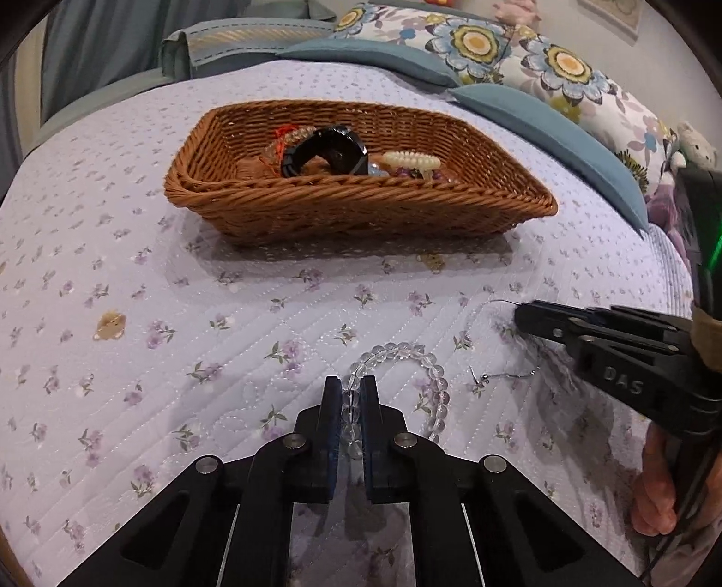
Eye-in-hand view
From the camera's viewpoint, the farther of the small silver earring @ (497, 376) and the cream hair clip @ (412, 160) is the cream hair clip.
In terms of distance to the camera, between the spot at (160, 481) and the spot at (467, 381) the larger belongs to the spot at (467, 381).
Comparing the spot at (343, 337) and the spot at (346, 538), the smaller distance from the camera belongs to the spot at (346, 538).
In the real scene, the small silver earring @ (497, 376) and the cream hair clip @ (412, 160) are separated by 7.3 in, point to point.
